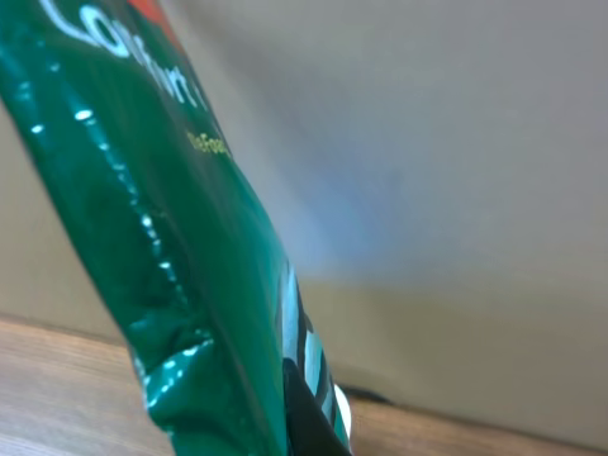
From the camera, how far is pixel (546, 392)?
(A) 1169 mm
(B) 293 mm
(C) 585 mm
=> (B) 293 mm
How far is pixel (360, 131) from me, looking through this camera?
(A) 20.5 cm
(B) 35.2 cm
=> (A) 20.5 cm
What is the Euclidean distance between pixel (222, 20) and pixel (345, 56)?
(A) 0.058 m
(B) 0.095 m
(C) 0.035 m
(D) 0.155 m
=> (A) 0.058 m
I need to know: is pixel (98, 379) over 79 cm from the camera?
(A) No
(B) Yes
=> (A) No
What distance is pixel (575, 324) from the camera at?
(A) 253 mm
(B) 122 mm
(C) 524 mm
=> (A) 253 mm
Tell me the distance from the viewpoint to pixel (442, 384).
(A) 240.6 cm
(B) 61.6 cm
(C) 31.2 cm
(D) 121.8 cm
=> (C) 31.2 cm
